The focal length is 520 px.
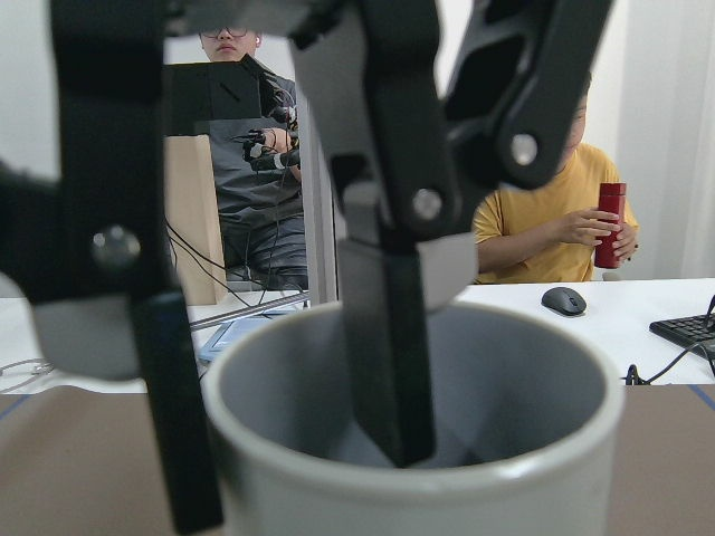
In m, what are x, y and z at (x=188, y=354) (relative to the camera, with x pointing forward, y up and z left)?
(0.086, -0.015, 0.028)

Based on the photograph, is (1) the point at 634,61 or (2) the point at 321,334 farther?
(1) the point at 634,61

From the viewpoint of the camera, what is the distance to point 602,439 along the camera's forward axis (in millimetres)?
89

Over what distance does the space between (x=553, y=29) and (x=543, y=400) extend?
8.6 centimetres

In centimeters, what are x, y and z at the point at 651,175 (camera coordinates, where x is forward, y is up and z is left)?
(240.1, 42.1, -136.3)

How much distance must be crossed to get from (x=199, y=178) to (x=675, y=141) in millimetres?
2165

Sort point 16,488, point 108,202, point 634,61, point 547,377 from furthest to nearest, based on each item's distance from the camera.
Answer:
point 634,61, point 16,488, point 547,377, point 108,202

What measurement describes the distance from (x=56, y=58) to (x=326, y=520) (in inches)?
3.02

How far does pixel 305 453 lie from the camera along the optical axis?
140 mm

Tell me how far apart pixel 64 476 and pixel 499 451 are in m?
0.49

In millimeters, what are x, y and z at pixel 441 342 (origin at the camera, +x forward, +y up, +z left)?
(150, -22, -24)

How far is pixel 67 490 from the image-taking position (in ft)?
1.53

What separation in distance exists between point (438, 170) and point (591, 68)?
0.04 m

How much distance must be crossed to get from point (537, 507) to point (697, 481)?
47.4 centimetres

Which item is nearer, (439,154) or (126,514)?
(439,154)

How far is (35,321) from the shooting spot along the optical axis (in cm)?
7.8

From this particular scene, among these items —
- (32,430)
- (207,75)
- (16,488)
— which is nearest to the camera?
(16,488)

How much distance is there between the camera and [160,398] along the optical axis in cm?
8.6

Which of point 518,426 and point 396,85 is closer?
point 396,85

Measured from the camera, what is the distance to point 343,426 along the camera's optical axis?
14.7 cm

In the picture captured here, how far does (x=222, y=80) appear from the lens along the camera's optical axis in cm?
109.2

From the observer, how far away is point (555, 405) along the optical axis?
0.13 meters

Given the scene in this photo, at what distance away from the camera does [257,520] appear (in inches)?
3.52
